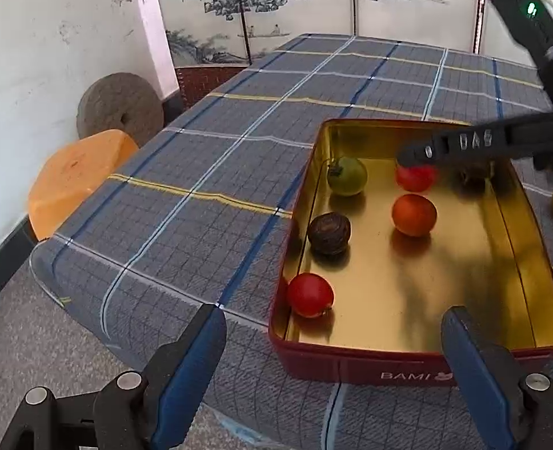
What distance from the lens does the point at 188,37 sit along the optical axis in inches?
59.38

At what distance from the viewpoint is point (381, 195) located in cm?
31.5

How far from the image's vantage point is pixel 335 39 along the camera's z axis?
69.1cm

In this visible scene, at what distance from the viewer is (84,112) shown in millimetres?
1323

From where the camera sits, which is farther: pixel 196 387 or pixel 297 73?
pixel 297 73

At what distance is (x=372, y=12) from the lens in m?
1.029

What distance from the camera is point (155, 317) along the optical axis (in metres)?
0.261

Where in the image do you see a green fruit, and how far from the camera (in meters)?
[347,175], 0.299 meters

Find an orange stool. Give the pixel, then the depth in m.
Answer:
[81, 176], 0.756 m

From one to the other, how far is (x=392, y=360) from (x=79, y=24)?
1713mm

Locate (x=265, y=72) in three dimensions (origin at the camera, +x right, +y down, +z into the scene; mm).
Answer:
(-25, -270, 585)

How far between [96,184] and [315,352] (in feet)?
2.333

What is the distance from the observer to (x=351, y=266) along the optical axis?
266 millimetres

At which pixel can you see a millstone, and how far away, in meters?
[120, 108], 1.474 meters

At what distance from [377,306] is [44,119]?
1.563 metres

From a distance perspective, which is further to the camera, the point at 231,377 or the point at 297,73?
the point at 297,73

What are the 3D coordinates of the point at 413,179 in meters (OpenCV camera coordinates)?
(0.113, -0.038, 0.274)

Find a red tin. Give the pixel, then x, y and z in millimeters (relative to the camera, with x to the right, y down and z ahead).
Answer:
[530,251], at (182, 21, 205)

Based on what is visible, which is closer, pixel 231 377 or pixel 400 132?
pixel 231 377

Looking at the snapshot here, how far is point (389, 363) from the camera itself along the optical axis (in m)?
0.168

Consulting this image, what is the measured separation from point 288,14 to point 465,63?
91.5 cm
